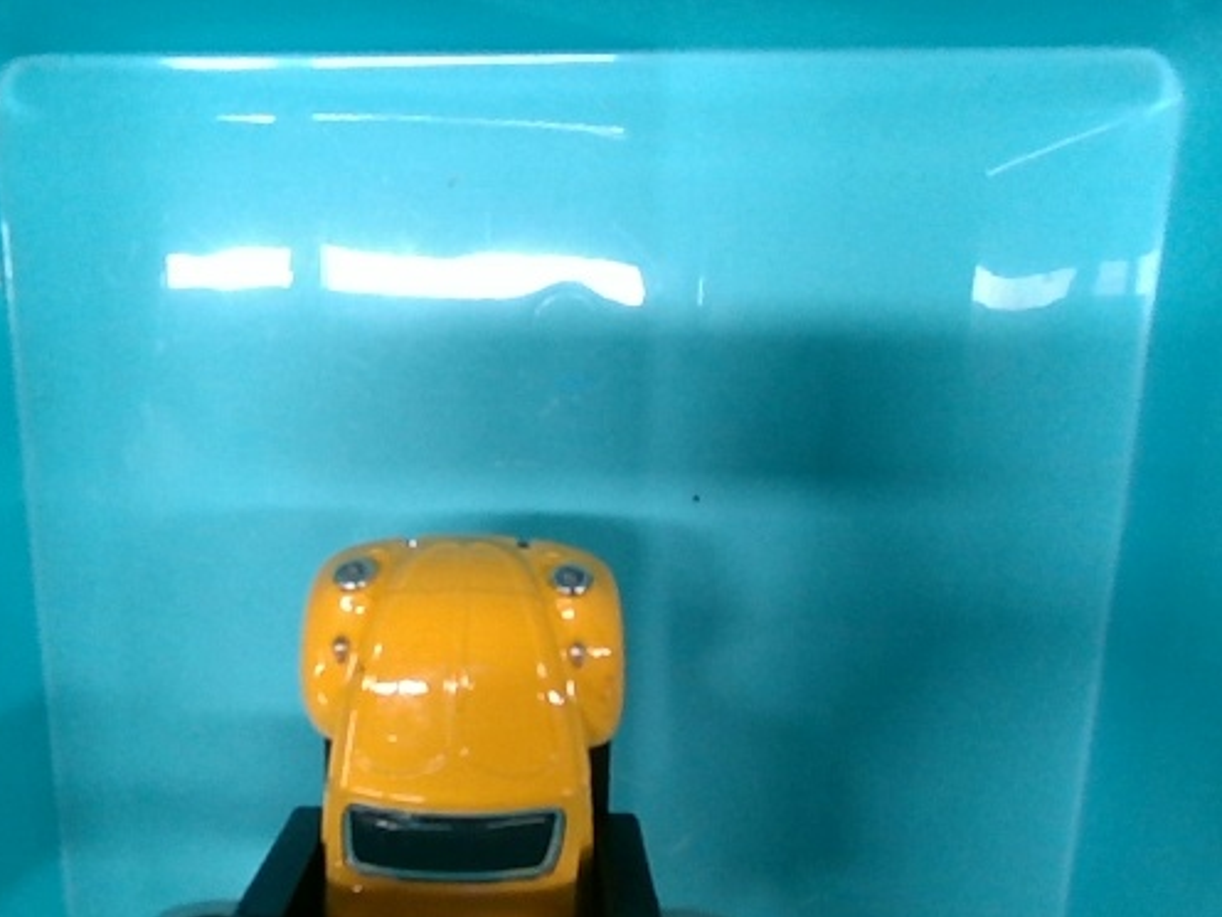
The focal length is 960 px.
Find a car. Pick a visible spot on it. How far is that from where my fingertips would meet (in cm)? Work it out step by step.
Where the fingertips would meet: pixel (462, 899), depth ≈ 16.4 cm
Car: pixel (461, 698), depth ≈ 13.5 cm
Ahead = object depth − fingertip depth = 13.5 − 16.4 = -2.9 cm
Right of the fingertips ≈ 0.2 cm
Down from the fingertips ≈ -4.0 cm
Distance = √(ahead² + right² + down²) = √((-2.9)² + 0.2² + (-4.0)²) = 4.9 cm
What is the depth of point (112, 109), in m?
0.179
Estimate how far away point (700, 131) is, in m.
0.173
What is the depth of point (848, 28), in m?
0.158
